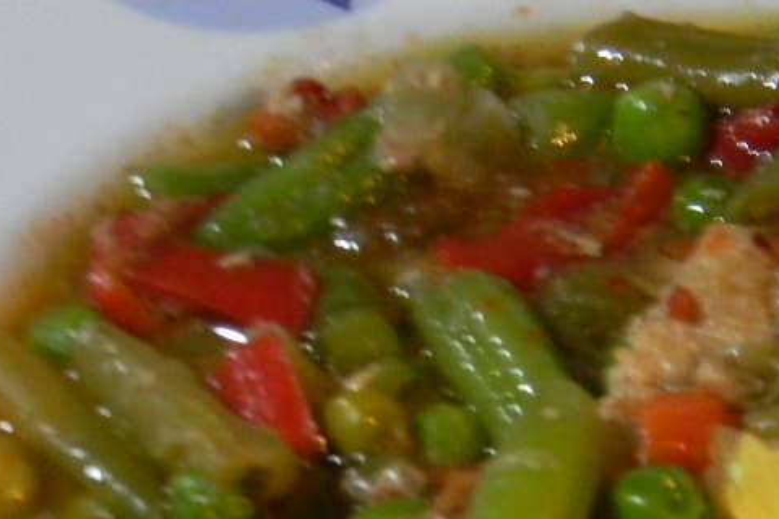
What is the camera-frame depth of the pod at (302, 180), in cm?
39.6
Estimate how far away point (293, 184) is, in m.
0.393
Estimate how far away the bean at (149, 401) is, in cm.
37.8
